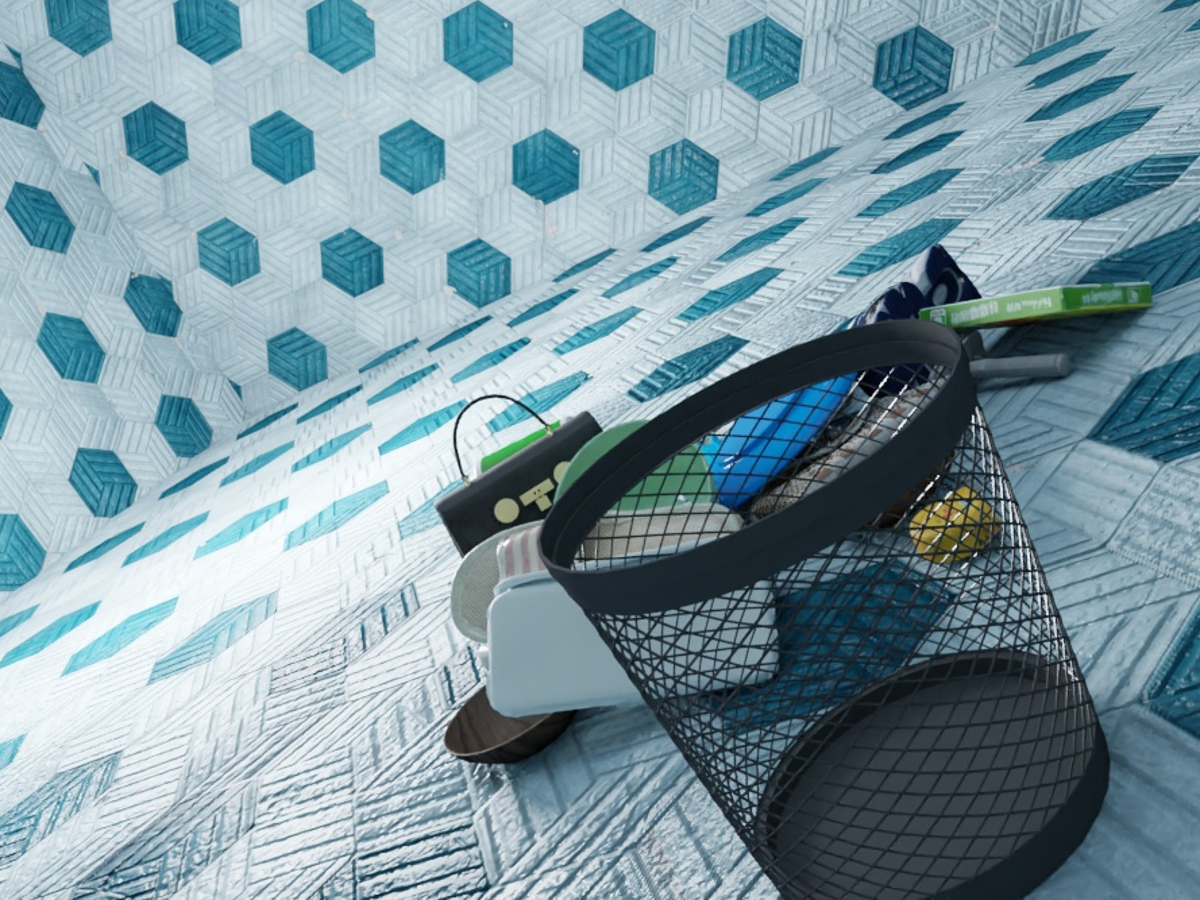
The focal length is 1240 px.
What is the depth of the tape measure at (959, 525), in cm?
87.6
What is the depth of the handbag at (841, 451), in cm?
105.5
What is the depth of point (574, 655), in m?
0.852
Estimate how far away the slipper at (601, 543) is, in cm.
100.5
